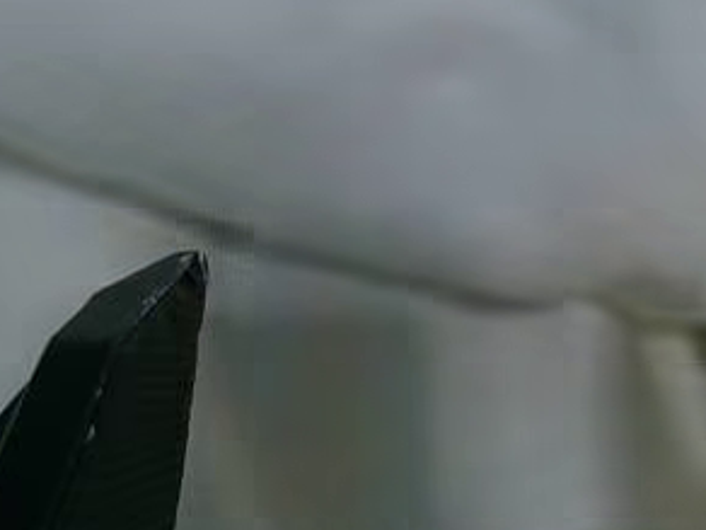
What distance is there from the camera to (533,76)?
13.1cm

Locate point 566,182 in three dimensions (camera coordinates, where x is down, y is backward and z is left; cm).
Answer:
(-1.2, -13.5, -3.0)

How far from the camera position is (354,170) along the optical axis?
131mm

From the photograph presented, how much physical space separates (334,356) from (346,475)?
18 millimetres

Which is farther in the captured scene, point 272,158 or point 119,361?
point 272,158

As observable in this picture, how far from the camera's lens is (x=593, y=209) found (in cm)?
13.8

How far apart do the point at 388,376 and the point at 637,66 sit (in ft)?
0.196

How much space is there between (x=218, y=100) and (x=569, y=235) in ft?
0.177

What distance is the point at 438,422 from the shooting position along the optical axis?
0.156 meters

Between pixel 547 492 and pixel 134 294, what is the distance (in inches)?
3.30

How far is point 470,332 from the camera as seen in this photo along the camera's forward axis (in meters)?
0.149

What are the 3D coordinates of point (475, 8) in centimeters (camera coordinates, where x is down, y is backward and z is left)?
(-3.4, -12.8, -1.6)

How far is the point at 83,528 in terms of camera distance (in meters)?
0.078

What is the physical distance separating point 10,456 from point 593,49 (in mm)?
93

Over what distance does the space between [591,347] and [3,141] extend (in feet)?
0.296

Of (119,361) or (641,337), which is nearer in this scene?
(119,361)

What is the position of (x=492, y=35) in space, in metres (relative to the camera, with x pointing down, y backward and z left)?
(-0.031, -0.129, -0.019)

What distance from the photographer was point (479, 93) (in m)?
0.129

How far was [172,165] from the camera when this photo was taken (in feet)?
0.422

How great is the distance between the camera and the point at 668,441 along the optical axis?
0.155 metres

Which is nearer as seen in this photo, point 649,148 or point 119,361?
point 119,361
